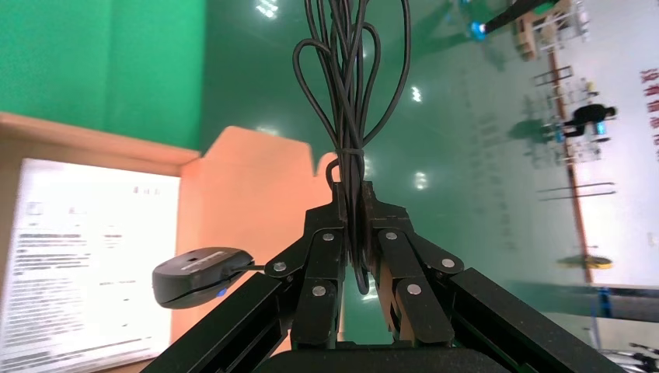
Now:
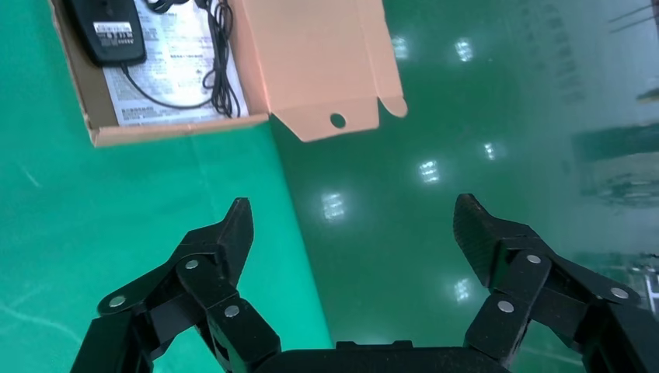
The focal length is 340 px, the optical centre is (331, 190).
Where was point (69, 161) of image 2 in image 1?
out of view
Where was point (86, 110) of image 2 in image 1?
out of view
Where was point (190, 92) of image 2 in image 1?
[108, 327]
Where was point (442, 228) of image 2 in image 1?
out of view
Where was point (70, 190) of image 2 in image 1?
out of view
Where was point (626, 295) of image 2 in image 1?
on the gripper
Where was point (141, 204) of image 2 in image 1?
out of view
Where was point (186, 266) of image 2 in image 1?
on the gripper
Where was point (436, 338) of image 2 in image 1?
out of view
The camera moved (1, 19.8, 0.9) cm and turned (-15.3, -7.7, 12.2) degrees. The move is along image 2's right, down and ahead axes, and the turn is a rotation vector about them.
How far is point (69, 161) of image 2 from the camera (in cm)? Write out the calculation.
Match in image 1: out of view, so can't triangulate
Depth by eye ≈ 32.3 cm
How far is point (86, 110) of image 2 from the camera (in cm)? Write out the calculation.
Match in image 1: out of view, so can't triangulate
Depth by eye ≈ 33.3 cm
